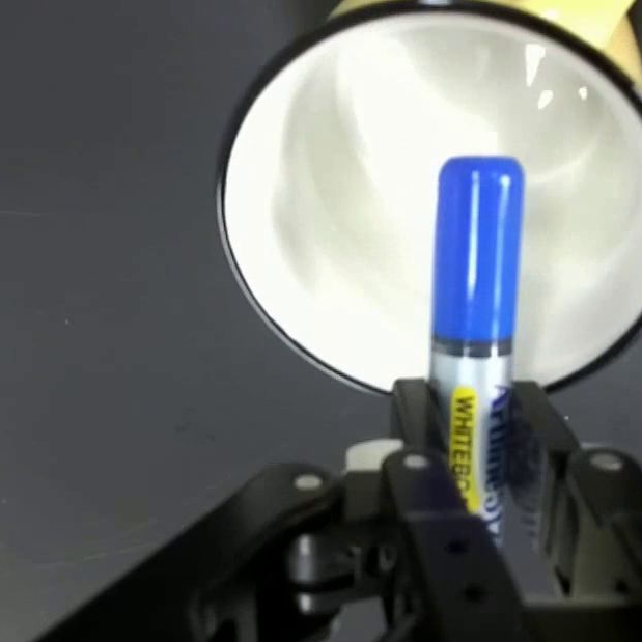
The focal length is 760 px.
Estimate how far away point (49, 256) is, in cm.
30.2
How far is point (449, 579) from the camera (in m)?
0.091
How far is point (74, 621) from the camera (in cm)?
9.0
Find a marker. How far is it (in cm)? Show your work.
Location: (480, 182)
Opposite edges: (432, 344), (510, 349)
Size in the image = sqrt((510 - 432)**2 + (349 - 344)**2) = 78 px
Physical size ~ 1.6 cm
Depth = focal length * physical size / size in the image = 760 * 1.6 / 78 = 15.6 cm
